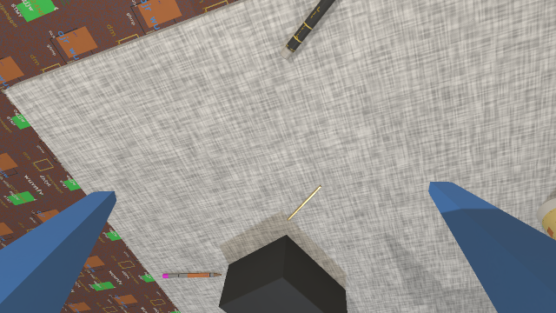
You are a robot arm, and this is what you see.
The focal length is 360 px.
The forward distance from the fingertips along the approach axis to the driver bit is 33.3 cm.
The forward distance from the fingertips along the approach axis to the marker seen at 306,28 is 29.4 cm.
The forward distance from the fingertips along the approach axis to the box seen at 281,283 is 26.9 cm.
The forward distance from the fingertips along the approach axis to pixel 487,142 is 29.8 cm.
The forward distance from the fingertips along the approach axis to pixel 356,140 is 31.6 cm.
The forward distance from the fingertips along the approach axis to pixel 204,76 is 32.6 cm.
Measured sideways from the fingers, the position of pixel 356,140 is 10.9 cm to the right.
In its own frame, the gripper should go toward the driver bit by 4.8 cm to the right and 22.7 cm down.
